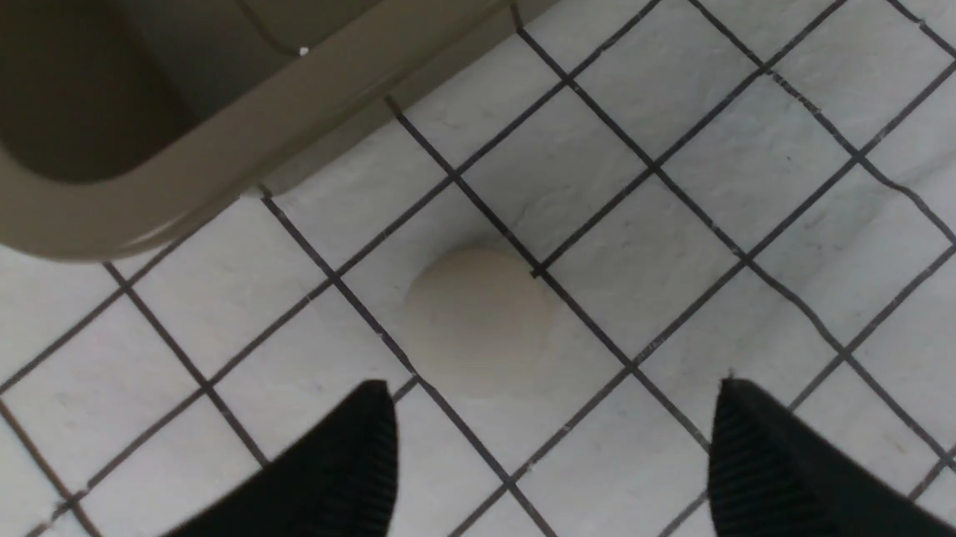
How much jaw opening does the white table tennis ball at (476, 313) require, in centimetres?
Approx. 4.3 cm.

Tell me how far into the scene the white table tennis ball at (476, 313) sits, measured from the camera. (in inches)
Approx. 8.7 in.

